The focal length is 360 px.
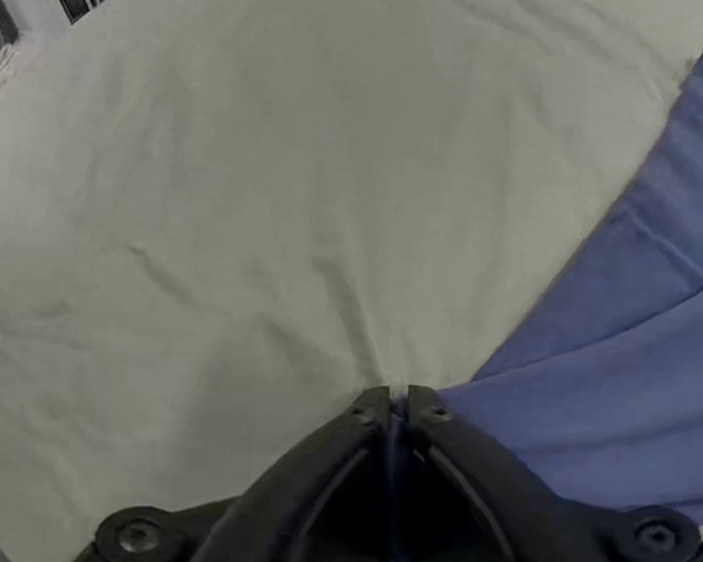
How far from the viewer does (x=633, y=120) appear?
0.511 feet

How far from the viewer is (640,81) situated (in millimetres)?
168

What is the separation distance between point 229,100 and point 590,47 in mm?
260

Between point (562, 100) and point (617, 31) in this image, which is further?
point (617, 31)

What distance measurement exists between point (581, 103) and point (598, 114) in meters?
0.012

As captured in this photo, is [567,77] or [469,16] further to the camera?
[469,16]

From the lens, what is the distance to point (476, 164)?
153 millimetres

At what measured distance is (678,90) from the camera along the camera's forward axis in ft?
0.532

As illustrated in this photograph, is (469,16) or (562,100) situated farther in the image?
(469,16)

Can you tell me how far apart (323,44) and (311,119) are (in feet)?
0.263

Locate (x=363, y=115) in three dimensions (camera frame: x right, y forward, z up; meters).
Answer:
(0.005, 0.172, 0.085)

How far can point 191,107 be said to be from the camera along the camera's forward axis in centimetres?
19.4

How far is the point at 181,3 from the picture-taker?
0.294 metres

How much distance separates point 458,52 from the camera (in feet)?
0.621

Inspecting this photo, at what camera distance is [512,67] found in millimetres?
180

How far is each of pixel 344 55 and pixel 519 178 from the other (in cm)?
13.7

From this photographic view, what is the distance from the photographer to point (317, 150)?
165 mm

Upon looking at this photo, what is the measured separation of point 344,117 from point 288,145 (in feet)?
0.109

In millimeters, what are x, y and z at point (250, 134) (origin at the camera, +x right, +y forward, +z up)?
(-55, 176, 76)

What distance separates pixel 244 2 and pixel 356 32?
14.7 centimetres

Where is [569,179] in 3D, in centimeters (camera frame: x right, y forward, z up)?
(10.5, 14.6, 4.7)
